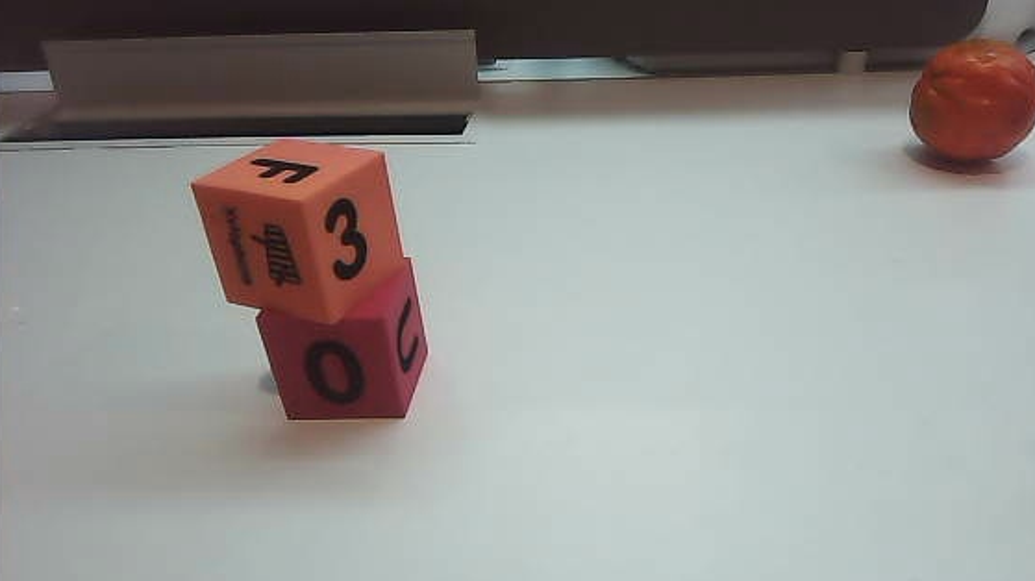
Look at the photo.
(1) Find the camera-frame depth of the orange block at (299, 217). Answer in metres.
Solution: About 0.298 m from the camera.
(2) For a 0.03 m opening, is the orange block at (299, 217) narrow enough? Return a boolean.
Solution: false
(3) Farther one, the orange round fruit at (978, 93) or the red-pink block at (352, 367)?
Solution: The orange round fruit is deeper.
